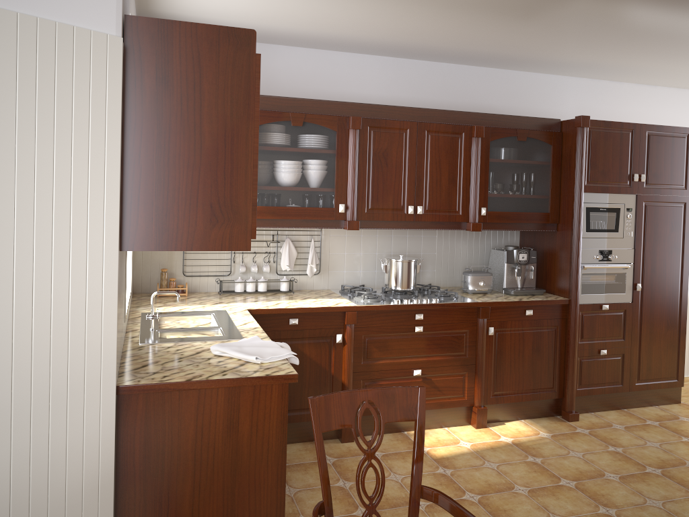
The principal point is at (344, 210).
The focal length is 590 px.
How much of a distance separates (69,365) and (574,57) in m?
3.61

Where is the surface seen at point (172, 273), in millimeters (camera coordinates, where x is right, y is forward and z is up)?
(-1091, 3776, -398)

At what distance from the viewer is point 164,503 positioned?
203cm

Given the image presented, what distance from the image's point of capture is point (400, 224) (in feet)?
12.4

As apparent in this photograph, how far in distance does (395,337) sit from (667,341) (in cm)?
213

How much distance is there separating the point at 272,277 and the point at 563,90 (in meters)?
2.67

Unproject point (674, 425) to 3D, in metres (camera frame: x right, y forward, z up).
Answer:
(2.19, 3.94, -1.42)

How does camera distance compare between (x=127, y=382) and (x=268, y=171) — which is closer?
(x=127, y=382)

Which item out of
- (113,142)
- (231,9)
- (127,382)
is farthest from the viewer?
(231,9)

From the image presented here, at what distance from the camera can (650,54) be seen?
3904mm

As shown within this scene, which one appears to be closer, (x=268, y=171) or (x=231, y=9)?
(x=231, y=9)

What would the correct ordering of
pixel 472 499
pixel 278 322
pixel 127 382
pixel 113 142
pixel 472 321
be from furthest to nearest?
pixel 472 321 → pixel 278 322 → pixel 472 499 → pixel 127 382 → pixel 113 142

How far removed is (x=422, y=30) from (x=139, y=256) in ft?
7.24

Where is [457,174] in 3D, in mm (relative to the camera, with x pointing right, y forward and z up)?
(732, 3862, 239)

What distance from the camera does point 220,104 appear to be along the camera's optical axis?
2.06 metres

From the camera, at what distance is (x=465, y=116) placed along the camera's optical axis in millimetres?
3885

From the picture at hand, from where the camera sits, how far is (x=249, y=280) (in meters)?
3.82

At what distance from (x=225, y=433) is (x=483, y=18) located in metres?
2.45

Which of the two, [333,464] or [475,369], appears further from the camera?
[475,369]

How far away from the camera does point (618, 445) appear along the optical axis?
3.60 metres

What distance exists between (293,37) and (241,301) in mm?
1667

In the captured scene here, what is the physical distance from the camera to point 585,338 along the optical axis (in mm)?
4077

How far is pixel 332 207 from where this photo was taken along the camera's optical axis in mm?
3612
